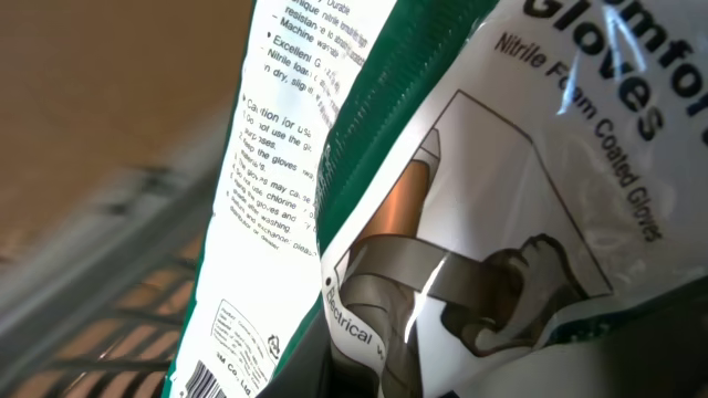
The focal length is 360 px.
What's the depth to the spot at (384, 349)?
0.071 meters
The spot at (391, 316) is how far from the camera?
0.064 meters
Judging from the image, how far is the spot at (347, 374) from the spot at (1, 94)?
0.279 meters
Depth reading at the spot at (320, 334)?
0.074 meters
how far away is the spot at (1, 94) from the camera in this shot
0.217 meters
